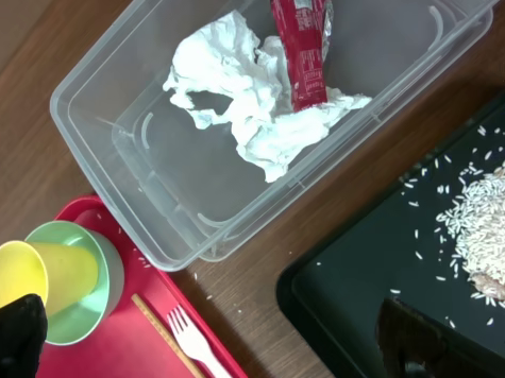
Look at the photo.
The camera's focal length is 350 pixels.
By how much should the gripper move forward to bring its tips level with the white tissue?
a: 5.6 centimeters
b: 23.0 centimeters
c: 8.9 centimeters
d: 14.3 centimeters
b
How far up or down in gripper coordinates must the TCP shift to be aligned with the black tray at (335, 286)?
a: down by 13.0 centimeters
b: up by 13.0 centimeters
a
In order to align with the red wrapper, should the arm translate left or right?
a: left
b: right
b
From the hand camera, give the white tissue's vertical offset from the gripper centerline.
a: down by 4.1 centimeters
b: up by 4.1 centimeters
b
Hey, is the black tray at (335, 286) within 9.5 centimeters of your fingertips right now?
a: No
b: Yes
a
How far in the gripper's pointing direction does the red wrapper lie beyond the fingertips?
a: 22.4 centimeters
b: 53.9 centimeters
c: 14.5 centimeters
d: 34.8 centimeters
a
